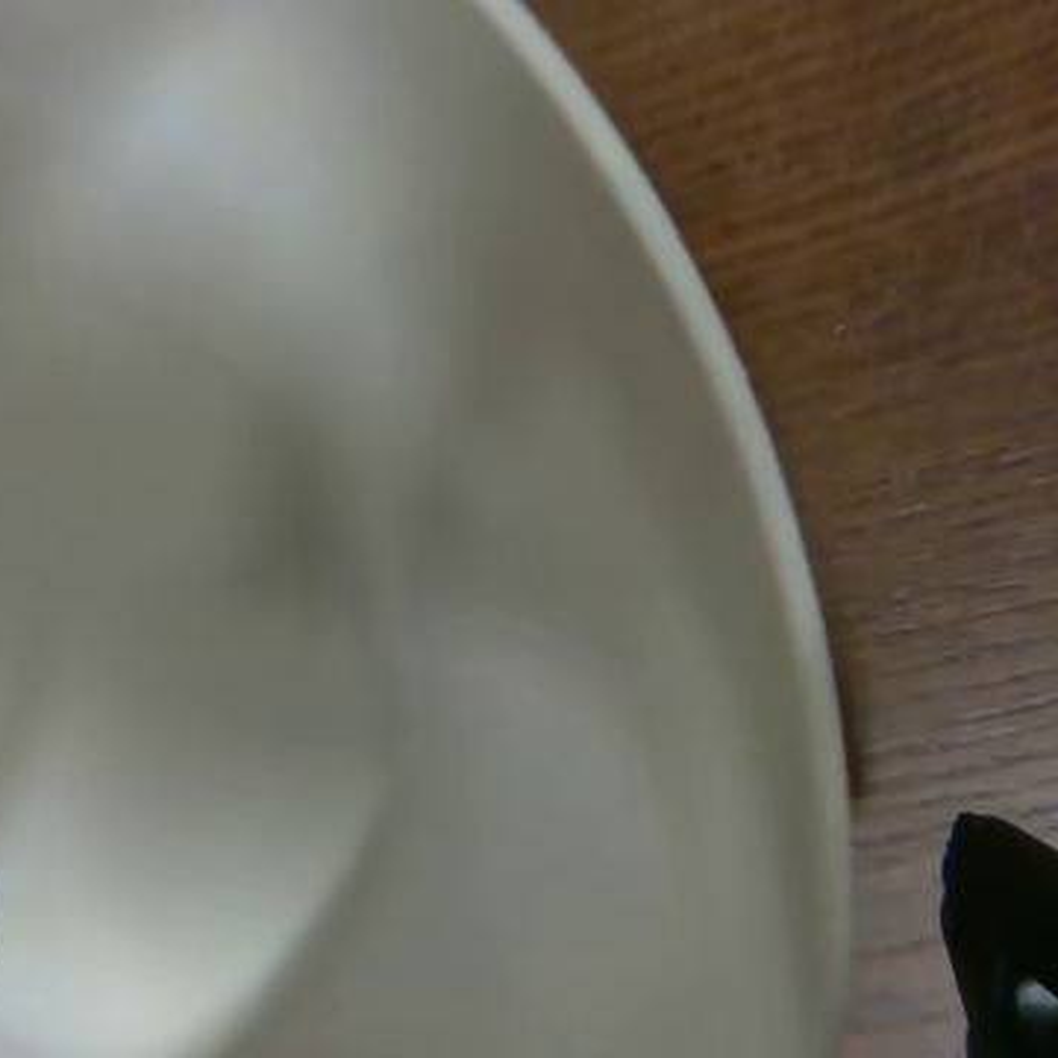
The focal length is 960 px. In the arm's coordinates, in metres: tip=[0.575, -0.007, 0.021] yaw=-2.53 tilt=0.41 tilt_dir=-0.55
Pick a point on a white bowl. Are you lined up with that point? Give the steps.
White bowl: pixel (151, 504)
Going straight down, the gripper lands at: (472, 796)
Error right in the picture ≈ -0.042 m
Error up in the picture ≈ 0.036 m
Picture right, in the arm's axes = (cos(yaw), sin(yaw)) = (cos(-2.53), sin(-2.53)) = (-0.819, -0.574)
Picture up, in the arm's axes = (-sin(yaw), cos(yaw)) = (0.574, -0.819)
Move = error right × picture right + error up × picture up = -0.042 × (-0.819, -0.574) + 0.036 × (0.574, -0.819) = (0.055, -0.005) m
Goal = tip + move = (0.575, -0.007) + (0.055, -0.005) = (0.630, -0.012) m
Length of the move = √(0.055² + (-0.005)²) = 0.055 m
Lined up (within 0.02 m)? 0.055 ≥ 0.02, so no
